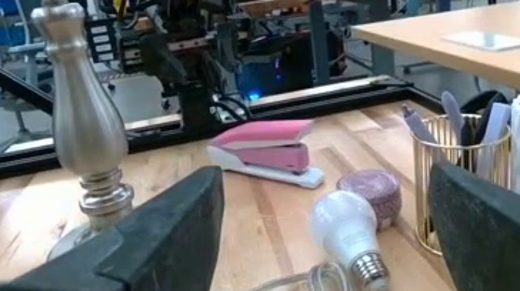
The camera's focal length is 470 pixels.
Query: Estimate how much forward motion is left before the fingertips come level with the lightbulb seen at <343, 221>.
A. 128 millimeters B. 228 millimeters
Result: B
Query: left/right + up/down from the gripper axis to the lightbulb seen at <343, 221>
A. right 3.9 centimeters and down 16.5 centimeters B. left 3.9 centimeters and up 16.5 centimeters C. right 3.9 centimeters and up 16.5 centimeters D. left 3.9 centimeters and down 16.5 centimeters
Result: A
